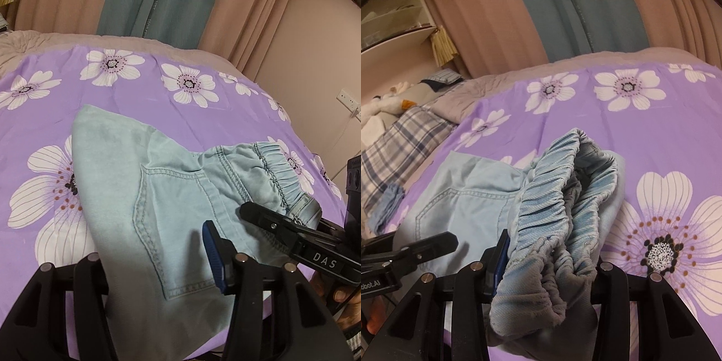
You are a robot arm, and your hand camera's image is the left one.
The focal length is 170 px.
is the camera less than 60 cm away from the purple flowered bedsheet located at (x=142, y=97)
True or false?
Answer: True
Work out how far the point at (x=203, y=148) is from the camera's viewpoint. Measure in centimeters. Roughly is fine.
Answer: Around 34 cm
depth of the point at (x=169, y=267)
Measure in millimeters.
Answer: Around 105 mm
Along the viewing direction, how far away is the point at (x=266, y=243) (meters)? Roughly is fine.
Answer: Around 0.13 m
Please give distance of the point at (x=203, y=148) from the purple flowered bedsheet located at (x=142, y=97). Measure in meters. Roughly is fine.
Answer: Around 0.23 m
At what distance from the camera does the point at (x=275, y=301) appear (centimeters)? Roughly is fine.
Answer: Around 6 cm
